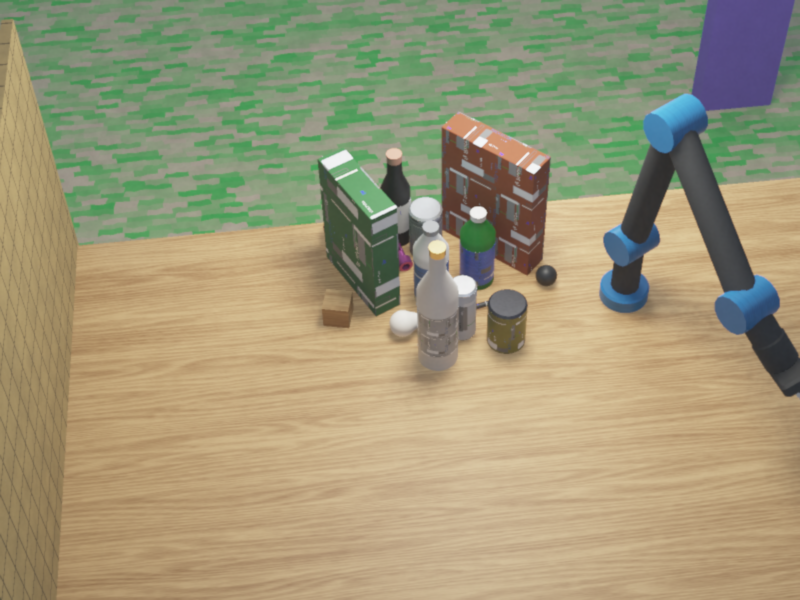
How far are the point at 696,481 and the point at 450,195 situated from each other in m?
0.742

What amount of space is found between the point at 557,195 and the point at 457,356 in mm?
1681

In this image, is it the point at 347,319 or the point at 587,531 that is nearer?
the point at 587,531

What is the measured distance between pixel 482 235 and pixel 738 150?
1935 millimetres

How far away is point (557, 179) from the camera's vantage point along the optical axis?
426.4 centimetres

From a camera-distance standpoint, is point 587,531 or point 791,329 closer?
point 587,531

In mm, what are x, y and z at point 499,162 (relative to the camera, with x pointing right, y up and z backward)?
(185, 256, -2599)

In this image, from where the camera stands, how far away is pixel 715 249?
2295 millimetres

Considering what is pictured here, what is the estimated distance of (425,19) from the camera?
15.697 ft

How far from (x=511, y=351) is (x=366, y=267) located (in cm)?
31.6

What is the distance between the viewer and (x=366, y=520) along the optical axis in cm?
241.3

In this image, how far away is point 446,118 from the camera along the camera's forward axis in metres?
4.455

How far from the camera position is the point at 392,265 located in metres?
2.630

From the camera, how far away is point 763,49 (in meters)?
4.274

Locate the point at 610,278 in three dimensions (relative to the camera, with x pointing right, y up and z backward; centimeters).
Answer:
(40.9, 4.2, -271.4)

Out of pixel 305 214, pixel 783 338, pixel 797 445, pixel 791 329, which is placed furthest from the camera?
pixel 305 214

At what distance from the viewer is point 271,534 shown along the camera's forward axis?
2399mm
